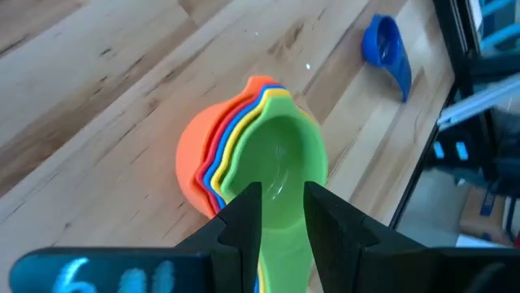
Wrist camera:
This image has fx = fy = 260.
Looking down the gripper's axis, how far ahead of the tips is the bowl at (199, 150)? The bowl at (199, 150) is 2.4 centimeters ahead.
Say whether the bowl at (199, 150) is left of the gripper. Yes.
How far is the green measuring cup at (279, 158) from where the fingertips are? Something like 5.6 centimeters.
